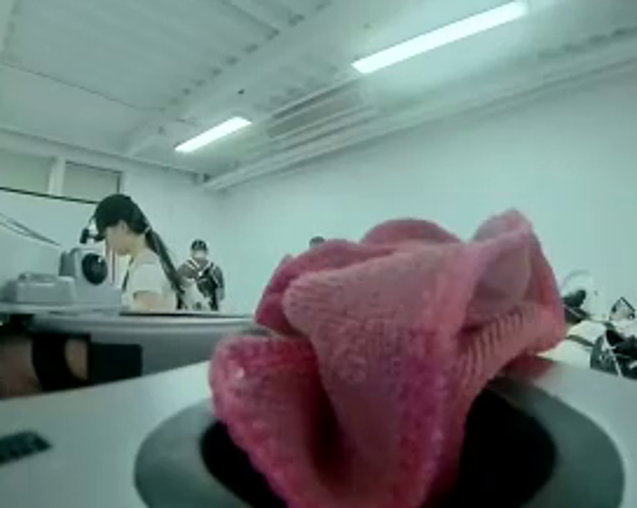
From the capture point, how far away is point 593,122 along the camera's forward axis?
7.210 ft

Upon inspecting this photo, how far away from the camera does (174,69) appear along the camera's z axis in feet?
8.941

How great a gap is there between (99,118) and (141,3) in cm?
206.5

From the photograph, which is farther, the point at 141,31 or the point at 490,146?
the point at 490,146

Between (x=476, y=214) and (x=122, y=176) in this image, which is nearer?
(x=476, y=214)

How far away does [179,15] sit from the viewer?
2055mm

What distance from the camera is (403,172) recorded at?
335.6 cm

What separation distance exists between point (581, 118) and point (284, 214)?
3450 mm

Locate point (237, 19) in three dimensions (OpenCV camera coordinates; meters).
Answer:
(-0.625, -1.590, 2.127)

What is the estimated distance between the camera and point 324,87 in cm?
289.3

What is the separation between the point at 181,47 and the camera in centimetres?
244.5

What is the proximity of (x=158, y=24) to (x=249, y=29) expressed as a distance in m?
0.676

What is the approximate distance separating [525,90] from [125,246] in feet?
9.634

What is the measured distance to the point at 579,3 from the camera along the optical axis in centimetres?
167.5

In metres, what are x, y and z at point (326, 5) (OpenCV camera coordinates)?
(0.005, -1.632, 1.985)

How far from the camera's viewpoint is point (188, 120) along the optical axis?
336.8 cm

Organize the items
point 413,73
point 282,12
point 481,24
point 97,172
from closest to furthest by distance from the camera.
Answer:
point 481,24
point 282,12
point 413,73
point 97,172

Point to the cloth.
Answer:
(380, 371)
